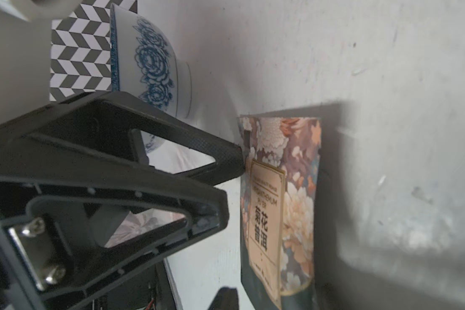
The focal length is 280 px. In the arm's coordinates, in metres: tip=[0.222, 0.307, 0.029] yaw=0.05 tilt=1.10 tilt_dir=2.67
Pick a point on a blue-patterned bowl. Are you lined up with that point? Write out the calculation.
Blue-patterned bowl: pixel (150, 66)
Spot straight below the gripper: (281, 286)
Error right in the picture ≈ -0.120 m
Error up in the picture ≈ 0.091 m
Picture right, in the arm's axes = (cos(yaw), sin(yaw)) = (cos(0.05), sin(0.05)) = (0.999, 0.050)
Picture up, in the arm's axes = (-sin(yaw), cos(yaw)) = (-0.050, 0.999)
Move = error right × picture right + error up × picture up = -0.120 × (0.999, 0.050) + 0.091 × (-0.050, 0.999) = (-0.124, 0.085) m
Goal = tip + move = (0.222, 0.307) + (-0.124, 0.085) = (0.098, 0.392) m
Distance to move = √((-0.124)² + 0.085²) = 0.150 m
Lined up (within 0.02 m)? 0.150 ≥ 0.02, so no
